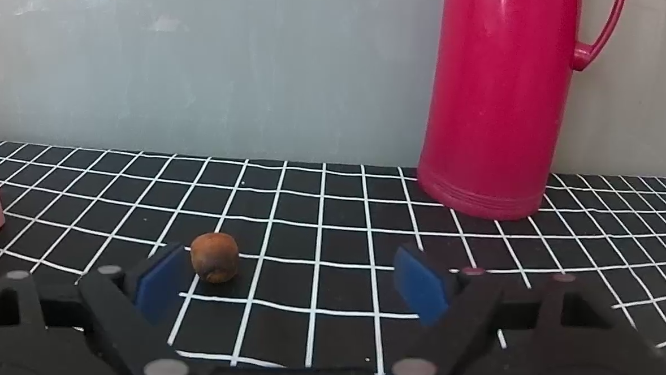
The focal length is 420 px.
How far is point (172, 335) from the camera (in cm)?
21.3
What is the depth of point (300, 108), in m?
0.438
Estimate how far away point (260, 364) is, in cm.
19.9
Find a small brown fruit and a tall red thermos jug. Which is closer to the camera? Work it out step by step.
Small brown fruit: pixel (212, 251), depth ≈ 25.1 cm
Tall red thermos jug: pixel (511, 50), depth ≈ 29.6 cm
Compare the depths: 25.1 < 29.6
Answer: small brown fruit
